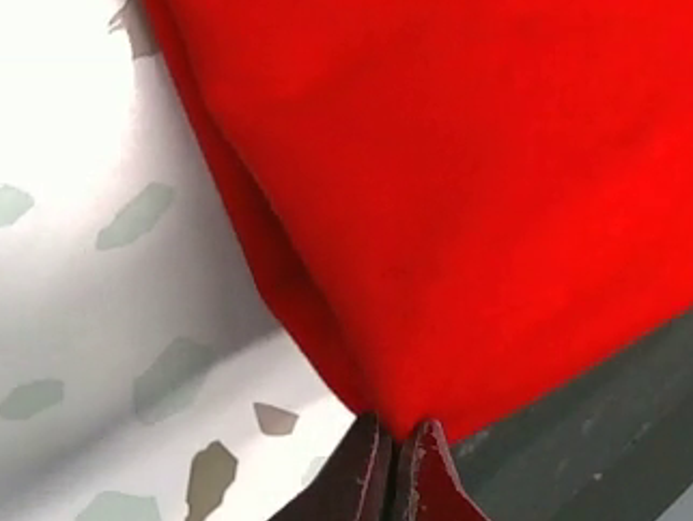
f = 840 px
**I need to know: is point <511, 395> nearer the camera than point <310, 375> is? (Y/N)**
Y

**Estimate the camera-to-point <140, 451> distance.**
173 millimeters

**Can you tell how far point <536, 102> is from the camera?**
168 millimeters

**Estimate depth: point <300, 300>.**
172 millimeters

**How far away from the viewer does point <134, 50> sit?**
150 millimeters

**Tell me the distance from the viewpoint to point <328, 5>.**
153 millimeters

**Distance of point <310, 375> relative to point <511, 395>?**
53 millimeters

